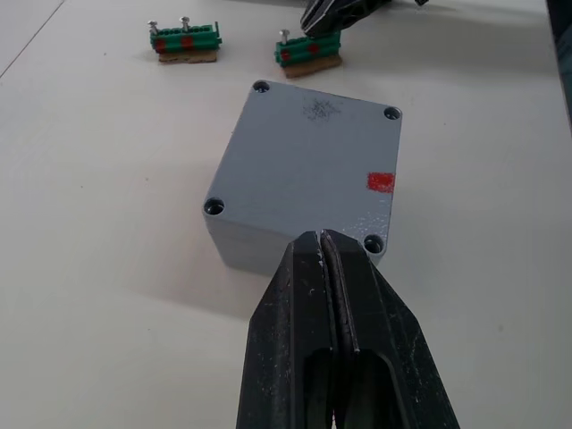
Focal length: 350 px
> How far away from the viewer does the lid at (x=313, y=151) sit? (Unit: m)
0.144 m
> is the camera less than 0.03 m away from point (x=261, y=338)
no
